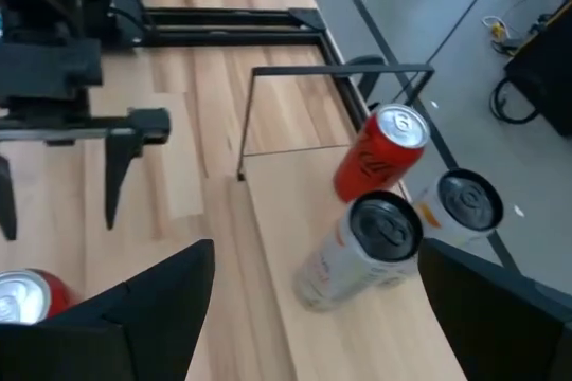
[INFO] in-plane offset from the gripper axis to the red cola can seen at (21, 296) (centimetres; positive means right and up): -19, -9
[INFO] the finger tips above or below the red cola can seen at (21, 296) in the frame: above
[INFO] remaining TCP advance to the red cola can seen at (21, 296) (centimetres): 10
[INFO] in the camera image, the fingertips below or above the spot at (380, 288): above
